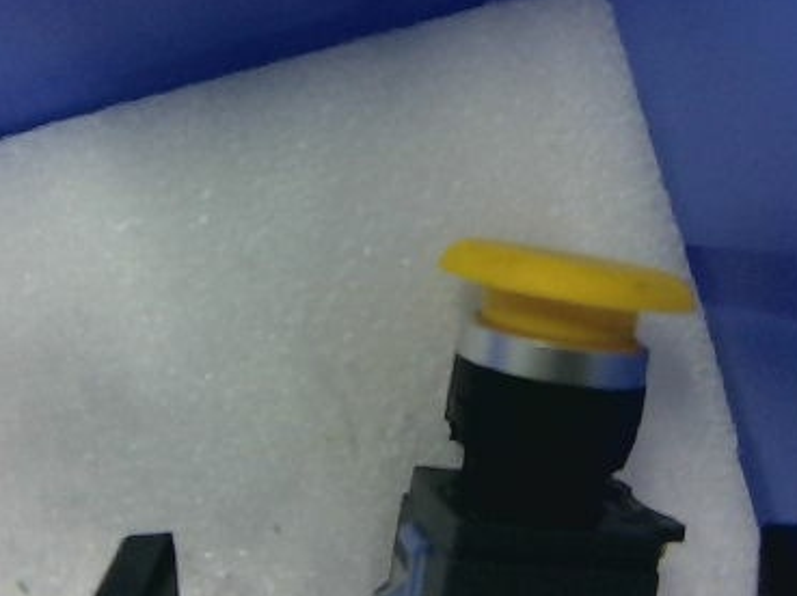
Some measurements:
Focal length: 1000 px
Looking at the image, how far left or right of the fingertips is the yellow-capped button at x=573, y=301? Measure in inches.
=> 0.5 inches right.
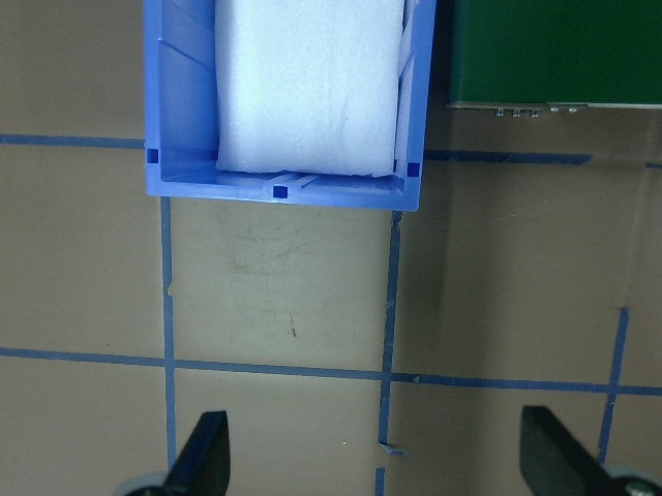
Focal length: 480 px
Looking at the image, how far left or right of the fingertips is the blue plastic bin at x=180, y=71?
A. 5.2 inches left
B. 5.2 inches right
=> A
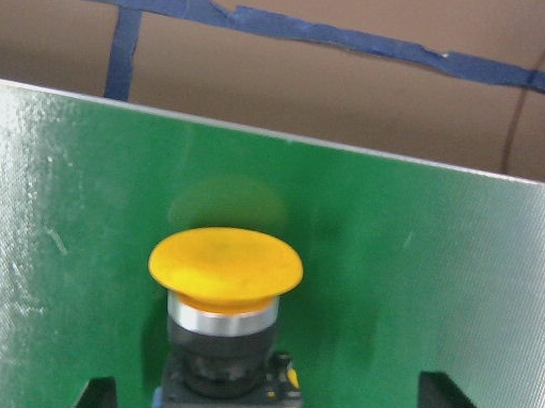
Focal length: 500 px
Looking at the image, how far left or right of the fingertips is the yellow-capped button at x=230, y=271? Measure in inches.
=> 0.4 inches left.
